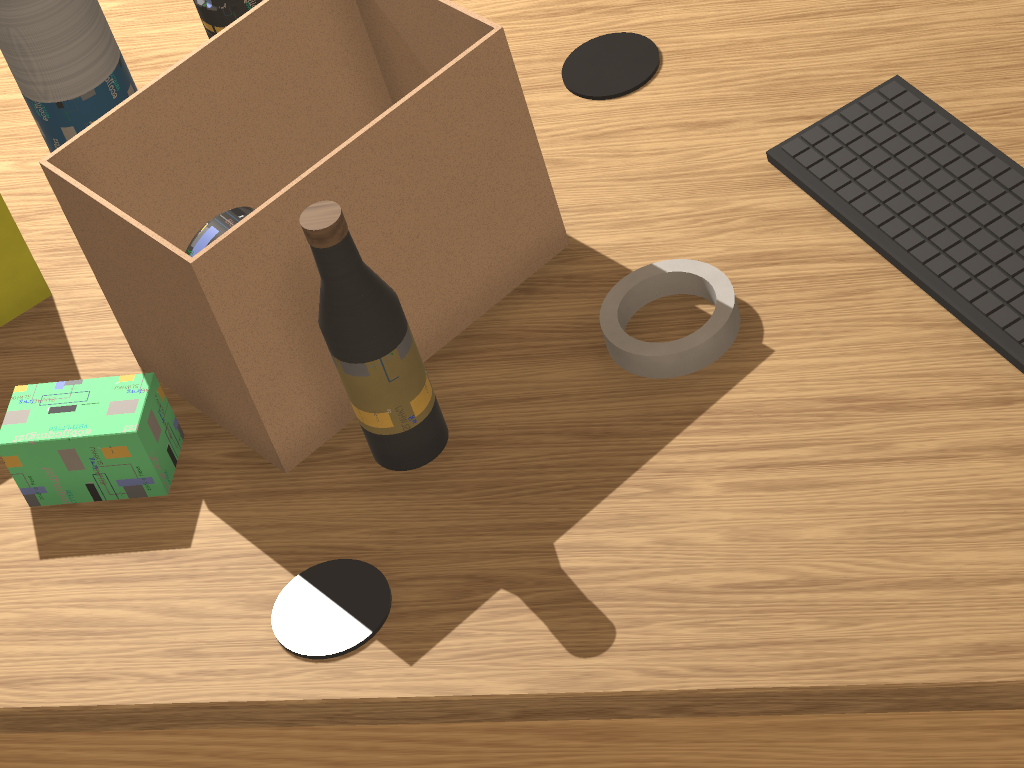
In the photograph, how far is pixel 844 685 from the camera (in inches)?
63.84

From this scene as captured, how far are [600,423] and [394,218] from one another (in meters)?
0.215

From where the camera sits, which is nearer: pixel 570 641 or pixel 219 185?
pixel 570 641

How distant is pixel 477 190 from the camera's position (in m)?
1.895

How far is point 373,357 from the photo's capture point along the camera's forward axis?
1.775 m

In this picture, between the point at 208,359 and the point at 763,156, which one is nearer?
the point at 208,359

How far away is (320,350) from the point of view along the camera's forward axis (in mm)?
1855

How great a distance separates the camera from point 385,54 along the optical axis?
201.9cm

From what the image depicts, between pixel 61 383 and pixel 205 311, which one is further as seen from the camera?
pixel 61 383

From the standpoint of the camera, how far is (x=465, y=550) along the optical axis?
1.786 m

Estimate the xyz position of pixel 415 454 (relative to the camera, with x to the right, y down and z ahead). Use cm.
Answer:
(-7.1, 5.2, 184.6)

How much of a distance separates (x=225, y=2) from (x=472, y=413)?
530 mm

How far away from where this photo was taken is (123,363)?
2.021 metres

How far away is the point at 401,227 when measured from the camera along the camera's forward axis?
6.094 ft

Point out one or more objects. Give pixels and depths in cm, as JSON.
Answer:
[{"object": "bottle", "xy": [373, 348], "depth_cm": 177.0}]

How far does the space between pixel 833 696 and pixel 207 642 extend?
0.455 metres

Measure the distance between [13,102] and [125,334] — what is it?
1.416 feet

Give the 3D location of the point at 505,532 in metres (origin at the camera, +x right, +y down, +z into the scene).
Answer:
(-0.005, 0.106, 1.789)
